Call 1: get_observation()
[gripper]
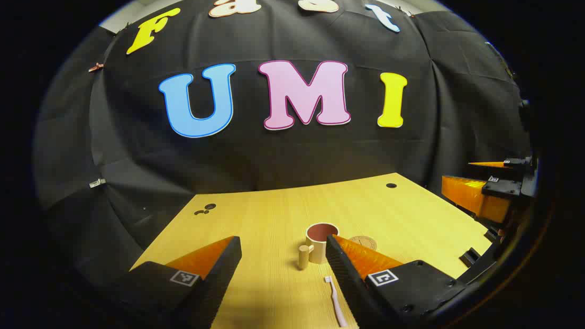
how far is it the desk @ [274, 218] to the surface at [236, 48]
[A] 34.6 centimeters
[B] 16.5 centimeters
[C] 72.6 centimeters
C
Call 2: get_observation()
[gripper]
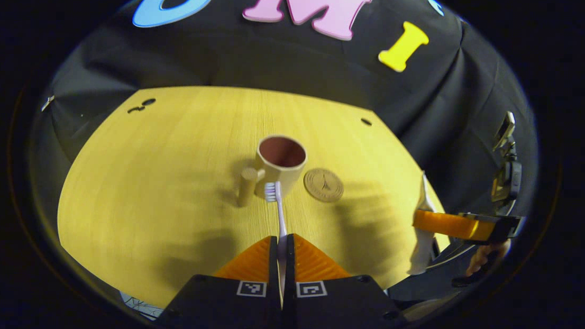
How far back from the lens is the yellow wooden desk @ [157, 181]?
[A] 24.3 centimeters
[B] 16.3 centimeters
A
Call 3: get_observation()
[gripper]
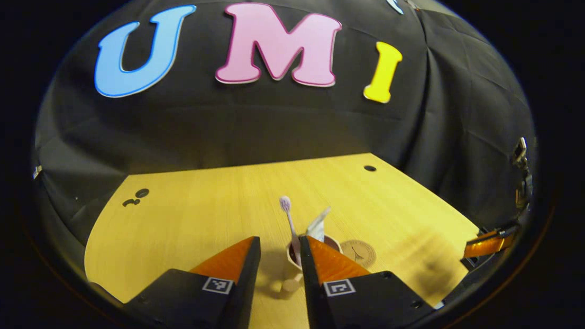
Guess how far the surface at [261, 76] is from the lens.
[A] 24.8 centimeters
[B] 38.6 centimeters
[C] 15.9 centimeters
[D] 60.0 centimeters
B
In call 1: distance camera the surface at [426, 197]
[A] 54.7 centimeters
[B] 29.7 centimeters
A
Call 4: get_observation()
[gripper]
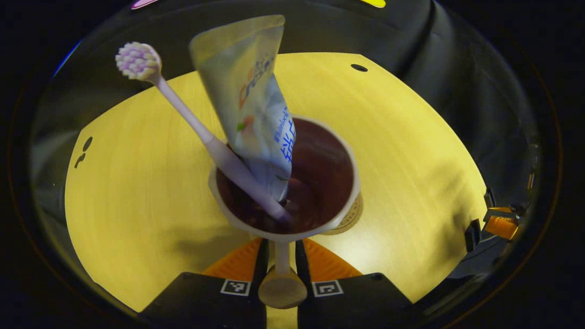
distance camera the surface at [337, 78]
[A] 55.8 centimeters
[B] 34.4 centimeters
B
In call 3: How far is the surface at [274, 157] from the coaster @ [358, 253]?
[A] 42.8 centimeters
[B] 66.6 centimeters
A
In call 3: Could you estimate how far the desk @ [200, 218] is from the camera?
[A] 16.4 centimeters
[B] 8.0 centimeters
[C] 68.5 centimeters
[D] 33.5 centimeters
D
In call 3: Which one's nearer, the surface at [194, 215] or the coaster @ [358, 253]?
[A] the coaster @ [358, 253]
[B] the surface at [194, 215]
A
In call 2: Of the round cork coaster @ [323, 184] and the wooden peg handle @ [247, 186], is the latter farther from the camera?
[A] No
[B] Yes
A
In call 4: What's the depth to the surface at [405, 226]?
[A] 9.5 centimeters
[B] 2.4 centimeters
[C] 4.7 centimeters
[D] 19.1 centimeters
D
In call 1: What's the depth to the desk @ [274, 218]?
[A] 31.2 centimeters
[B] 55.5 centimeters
B
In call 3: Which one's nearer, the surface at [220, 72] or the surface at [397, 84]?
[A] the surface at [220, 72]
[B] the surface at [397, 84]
A
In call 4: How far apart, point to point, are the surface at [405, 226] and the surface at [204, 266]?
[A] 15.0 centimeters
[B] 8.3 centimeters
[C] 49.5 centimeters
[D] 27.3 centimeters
D
